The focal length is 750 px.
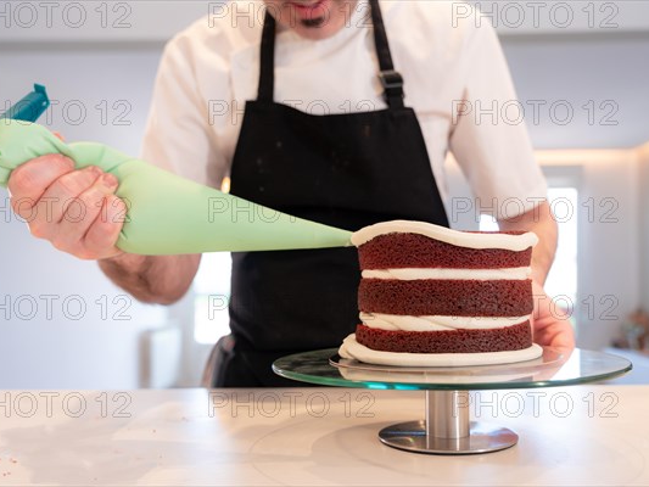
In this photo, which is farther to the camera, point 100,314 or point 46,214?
point 100,314

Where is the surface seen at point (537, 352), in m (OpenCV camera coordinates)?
(0.25, 0.13, 0.87)

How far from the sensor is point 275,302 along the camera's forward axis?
53.0 inches

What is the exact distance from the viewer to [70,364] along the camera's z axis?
440 cm

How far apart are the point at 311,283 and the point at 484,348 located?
0.53 m

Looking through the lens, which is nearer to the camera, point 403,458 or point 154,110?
point 403,458

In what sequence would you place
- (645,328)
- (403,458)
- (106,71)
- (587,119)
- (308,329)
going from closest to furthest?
(403,458), (308,329), (106,71), (587,119), (645,328)

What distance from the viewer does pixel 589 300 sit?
231 inches

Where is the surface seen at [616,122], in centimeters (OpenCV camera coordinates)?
(186, -77, 474)

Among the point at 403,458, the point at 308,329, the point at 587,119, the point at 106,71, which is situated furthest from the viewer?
the point at 587,119

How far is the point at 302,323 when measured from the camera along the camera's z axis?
4.32 ft

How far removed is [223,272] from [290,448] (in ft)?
18.6

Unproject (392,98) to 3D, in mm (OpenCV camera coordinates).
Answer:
(125, -266, 1363)

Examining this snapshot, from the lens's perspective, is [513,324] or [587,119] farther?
[587,119]

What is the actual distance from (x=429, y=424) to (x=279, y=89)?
80 cm

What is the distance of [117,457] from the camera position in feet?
2.58

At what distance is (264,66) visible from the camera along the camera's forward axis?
139cm

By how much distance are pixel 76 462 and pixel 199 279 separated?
19.4 feet

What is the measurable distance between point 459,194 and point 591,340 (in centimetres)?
159

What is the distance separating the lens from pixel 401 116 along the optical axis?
1.36m

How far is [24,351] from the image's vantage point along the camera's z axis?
3754 mm

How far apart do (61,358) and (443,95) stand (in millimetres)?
3459

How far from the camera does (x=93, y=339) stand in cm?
478
